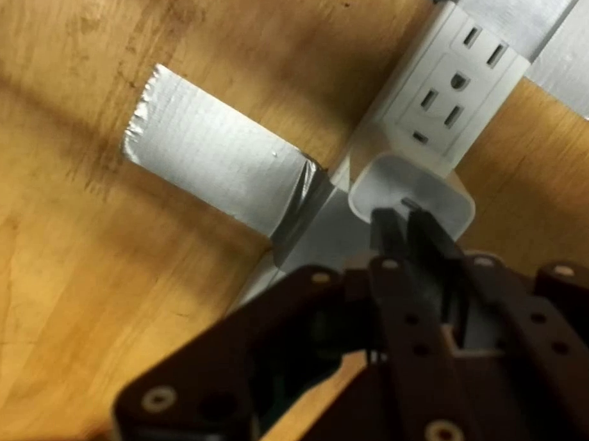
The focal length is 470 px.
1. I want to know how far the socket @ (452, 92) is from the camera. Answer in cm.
19.2 cm
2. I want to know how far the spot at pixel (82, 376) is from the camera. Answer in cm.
28.1 cm
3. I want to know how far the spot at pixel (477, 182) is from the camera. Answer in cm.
23.3 cm
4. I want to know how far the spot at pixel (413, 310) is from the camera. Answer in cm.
9.9 cm
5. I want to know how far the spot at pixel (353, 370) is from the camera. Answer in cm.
27.4 cm
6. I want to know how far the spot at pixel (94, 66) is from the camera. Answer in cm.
22.4 cm
